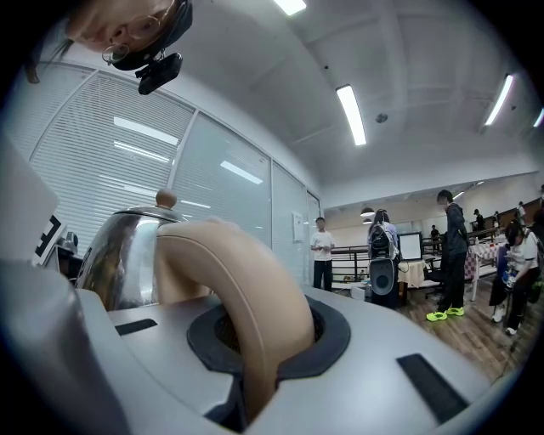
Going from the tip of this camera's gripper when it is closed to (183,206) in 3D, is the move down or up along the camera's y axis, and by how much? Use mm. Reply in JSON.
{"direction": "up", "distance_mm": 137}

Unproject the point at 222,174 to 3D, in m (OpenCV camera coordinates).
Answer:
(-0.449, -0.396, 1.070)

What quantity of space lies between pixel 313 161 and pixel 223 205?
3.00 meters

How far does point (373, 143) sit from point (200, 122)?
3.78 m

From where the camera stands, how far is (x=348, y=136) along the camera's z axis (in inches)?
95.17

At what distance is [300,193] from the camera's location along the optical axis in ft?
7.54

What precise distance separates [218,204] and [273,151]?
124.6 cm

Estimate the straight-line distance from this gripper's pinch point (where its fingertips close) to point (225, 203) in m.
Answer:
1.05

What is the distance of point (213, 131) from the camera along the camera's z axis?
1030mm

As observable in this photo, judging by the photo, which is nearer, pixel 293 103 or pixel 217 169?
pixel 217 169

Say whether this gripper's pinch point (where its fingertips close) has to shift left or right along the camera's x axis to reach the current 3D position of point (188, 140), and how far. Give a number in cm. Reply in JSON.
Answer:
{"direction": "left", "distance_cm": 67.5}

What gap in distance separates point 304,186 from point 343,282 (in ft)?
8.81

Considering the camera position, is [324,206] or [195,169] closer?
[195,169]

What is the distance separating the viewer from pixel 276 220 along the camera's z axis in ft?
5.24

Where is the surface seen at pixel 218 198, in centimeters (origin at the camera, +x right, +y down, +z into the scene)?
(-44.8, -17.1, 101.8)

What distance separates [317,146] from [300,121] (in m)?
0.83

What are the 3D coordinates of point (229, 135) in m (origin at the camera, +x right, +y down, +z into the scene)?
(-0.450, -0.880, 1.180)

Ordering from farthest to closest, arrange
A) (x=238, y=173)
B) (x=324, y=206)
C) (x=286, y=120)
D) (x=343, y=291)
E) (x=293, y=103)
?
(x=324, y=206) → (x=343, y=291) → (x=286, y=120) → (x=293, y=103) → (x=238, y=173)

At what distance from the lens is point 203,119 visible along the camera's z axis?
945mm

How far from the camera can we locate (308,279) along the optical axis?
6.904ft

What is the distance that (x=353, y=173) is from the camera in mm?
2910

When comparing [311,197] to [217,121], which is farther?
[311,197]

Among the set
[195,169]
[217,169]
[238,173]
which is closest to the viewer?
[195,169]

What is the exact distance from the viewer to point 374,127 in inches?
83.75

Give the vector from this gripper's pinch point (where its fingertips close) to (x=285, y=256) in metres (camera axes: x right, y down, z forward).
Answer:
(0.170, 0.436, 1.534)

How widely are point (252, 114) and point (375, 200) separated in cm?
309.9

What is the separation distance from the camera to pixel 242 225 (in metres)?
1.18
